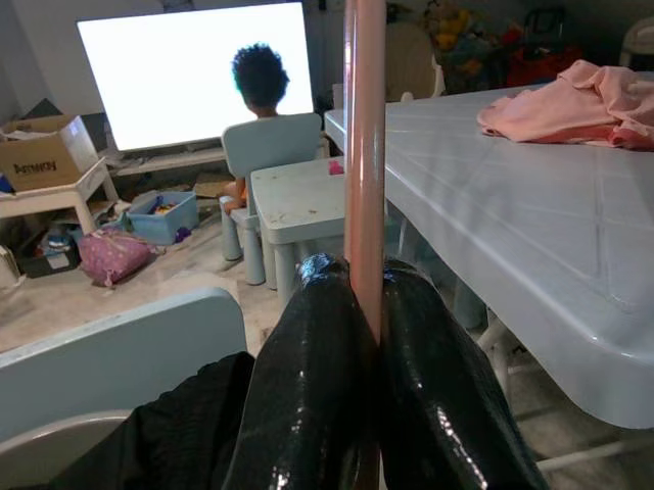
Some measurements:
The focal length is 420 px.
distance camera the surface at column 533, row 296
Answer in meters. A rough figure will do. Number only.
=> 0.26
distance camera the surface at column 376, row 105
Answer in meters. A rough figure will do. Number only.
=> 0.09
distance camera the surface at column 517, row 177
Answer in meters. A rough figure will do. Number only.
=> 0.42
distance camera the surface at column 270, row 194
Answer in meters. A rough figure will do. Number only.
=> 1.22
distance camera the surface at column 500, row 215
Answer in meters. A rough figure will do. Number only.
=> 0.35
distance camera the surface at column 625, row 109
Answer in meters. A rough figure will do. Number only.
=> 0.48
